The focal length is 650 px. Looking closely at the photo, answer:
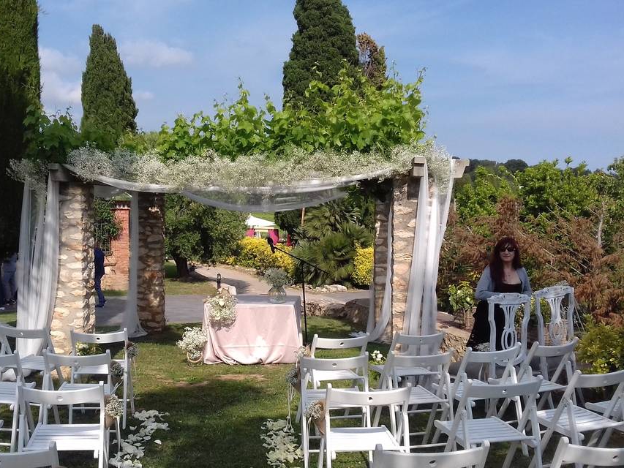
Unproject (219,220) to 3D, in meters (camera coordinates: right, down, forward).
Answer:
(-2.71, -0.39, 18.89)

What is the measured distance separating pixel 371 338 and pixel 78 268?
388 centimetres

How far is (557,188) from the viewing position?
9941mm

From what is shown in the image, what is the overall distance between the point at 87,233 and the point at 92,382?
1.86 m

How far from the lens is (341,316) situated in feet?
41.5

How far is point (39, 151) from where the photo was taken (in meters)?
7.34

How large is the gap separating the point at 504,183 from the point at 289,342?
21.3ft

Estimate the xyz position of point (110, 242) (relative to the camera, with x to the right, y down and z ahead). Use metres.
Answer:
(-5.85, 0.24, 18.74)

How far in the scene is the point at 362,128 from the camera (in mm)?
7265

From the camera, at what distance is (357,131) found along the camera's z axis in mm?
7374

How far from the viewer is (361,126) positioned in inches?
286

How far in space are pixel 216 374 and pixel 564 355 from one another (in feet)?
13.3

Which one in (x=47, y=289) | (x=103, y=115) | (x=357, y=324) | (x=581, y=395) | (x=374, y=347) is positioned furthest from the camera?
(x=103, y=115)

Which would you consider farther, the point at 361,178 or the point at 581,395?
the point at 361,178

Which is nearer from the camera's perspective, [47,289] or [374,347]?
[47,289]

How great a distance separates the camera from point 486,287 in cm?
632

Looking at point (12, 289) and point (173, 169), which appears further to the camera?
point (12, 289)

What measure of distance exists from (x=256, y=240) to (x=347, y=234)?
24.0 feet

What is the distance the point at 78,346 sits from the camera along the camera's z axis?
23.1 feet

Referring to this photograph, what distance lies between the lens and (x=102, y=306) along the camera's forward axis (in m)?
14.0

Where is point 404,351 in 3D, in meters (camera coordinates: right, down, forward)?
(1.00, 1.27, 7.01)

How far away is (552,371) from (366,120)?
10.8 ft

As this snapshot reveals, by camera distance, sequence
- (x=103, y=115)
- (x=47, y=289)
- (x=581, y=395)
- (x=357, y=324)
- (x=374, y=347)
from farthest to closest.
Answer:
(x=103, y=115)
(x=357, y=324)
(x=374, y=347)
(x=47, y=289)
(x=581, y=395)
